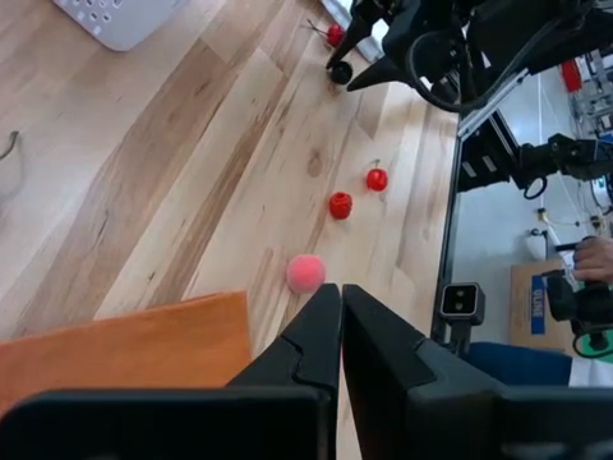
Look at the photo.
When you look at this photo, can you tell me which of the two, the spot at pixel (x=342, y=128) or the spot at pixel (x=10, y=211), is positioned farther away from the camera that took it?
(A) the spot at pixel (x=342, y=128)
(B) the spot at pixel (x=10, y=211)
(A)
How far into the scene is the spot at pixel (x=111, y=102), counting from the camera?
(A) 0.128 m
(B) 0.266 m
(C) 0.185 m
(B)
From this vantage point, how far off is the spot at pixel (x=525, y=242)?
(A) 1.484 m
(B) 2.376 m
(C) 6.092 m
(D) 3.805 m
(D)
